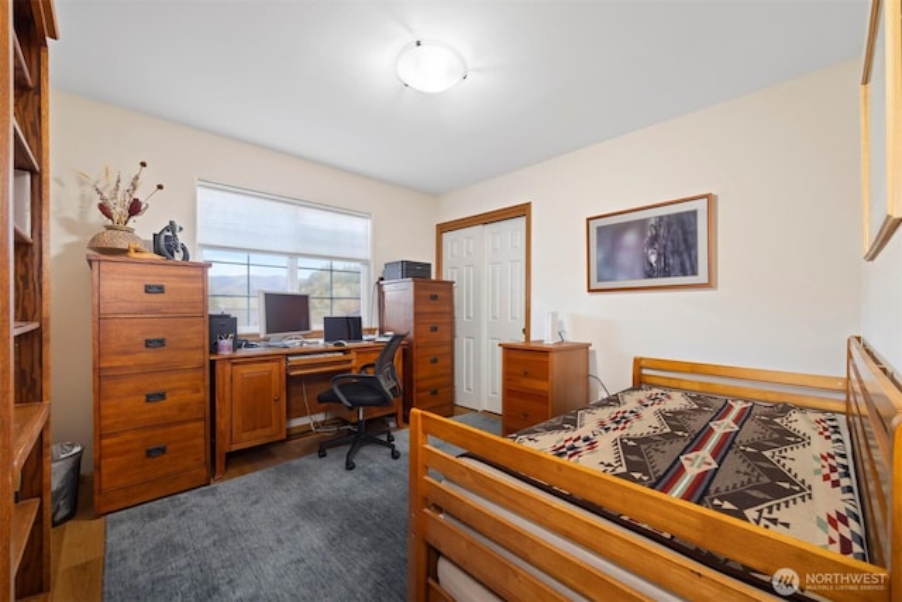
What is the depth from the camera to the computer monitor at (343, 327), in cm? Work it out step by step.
Edge pixels: (323, 329), (362, 329)
Physical span across the line of sight ≈ 36.1 cm
Span in the image = 362 - 323 = 39 px
Focal length ≈ 370 px
Distance from the camera = focal length · physical span / span in the image = 370 · 36.1 / 39 = 342.5 cm
